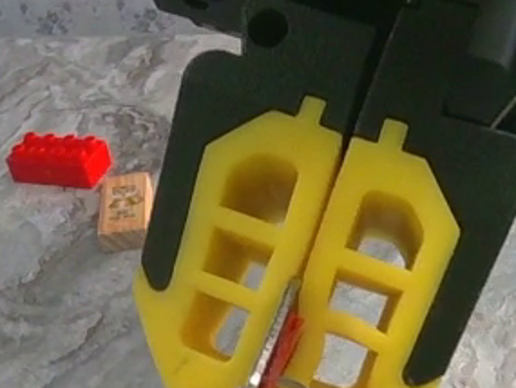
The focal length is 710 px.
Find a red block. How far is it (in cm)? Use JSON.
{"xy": [46, 160], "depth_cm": 47.8}
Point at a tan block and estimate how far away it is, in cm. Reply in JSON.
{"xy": [127, 196], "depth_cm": 44.0}
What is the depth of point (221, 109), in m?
0.107
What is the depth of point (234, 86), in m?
0.106
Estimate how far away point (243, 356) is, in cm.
11.4
